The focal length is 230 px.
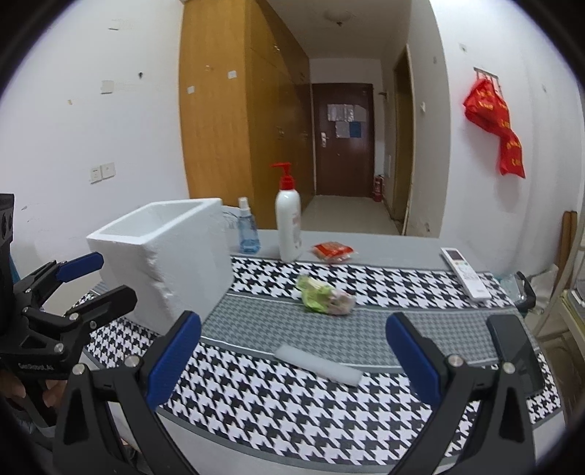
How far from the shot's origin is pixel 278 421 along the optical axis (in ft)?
0.589

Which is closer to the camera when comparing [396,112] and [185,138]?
[185,138]

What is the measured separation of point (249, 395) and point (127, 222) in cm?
33.8

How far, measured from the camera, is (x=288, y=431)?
0.169 meters

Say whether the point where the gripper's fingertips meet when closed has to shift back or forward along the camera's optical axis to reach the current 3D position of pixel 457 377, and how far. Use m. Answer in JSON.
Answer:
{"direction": "back", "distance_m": 0.077}

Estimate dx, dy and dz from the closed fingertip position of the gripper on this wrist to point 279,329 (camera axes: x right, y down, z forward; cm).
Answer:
(-2.0, 7.7, 17.4)

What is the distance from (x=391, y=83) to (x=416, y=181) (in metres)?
1.678

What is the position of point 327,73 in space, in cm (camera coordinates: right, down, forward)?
(57.8, -295.0, 289.7)

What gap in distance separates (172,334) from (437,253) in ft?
1.802

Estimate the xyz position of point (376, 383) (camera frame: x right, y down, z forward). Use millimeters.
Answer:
(95, 153, 211)

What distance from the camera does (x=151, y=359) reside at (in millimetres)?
65

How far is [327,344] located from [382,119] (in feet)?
12.589

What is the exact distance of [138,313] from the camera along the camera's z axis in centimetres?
27.5

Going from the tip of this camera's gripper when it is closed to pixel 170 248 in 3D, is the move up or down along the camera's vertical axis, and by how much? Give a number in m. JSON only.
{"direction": "up", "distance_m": 0.037}

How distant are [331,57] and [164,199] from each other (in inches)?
139.54

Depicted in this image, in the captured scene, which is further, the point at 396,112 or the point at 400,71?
the point at 396,112

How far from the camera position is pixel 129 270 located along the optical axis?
228mm

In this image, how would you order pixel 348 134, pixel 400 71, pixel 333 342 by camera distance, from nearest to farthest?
pixel 333 342, pixel 400 71, pixel 348 134

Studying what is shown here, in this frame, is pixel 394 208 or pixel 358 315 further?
pixel 394 208

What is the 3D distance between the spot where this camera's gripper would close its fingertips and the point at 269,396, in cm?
15.1

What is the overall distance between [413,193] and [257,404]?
6.774 ft

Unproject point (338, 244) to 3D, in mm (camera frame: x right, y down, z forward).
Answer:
(97, -9, 470)

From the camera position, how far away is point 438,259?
1.431 ft

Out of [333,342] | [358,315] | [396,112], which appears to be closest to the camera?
[333,342]

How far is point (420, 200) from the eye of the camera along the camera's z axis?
1.607 m

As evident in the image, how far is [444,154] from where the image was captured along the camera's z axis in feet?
3.451

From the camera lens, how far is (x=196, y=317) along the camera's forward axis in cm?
10.2
